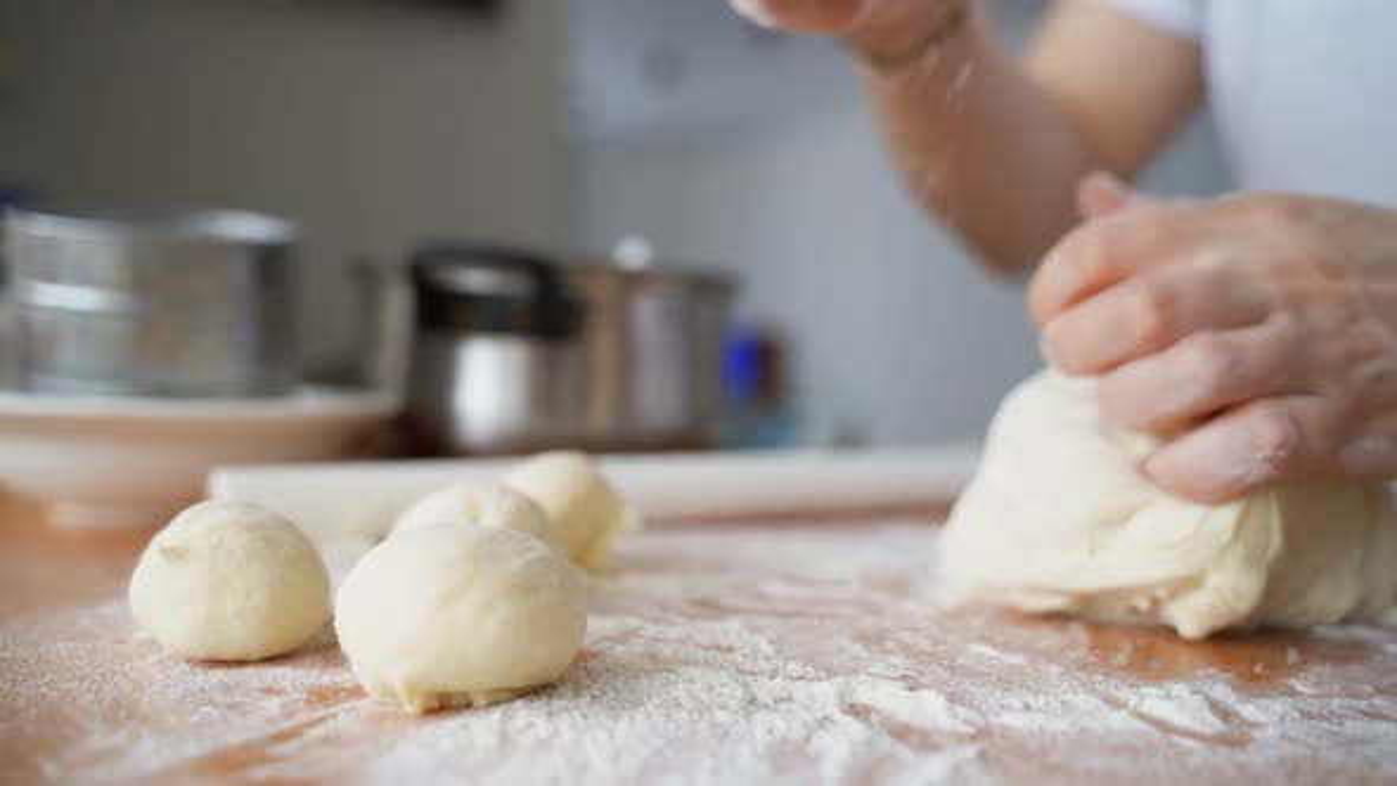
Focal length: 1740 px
Q: How far does the camera sit from the ball of dough at <460, 616>? In centimeters, please.
A: 51.6
Q: How far does the camera sit from the wooden rolling pin at <628, 474>? In centimeters, please.
A: 79.0
Q: How far does the camera sit from the pot handle at <512, 287>? In centimeters, please.
A: 89.4
Q: How far does the camera sit from the metal container at <562, 353>? In centimeters, please.
A: 91.1
Q: How far does the camera sit from the spot at <1132, 460>? In centimeters, please.
A: 61.1
Q: How far does the camera sit from the spot at <692, 424>? In centimeters, please.
A: 96.8
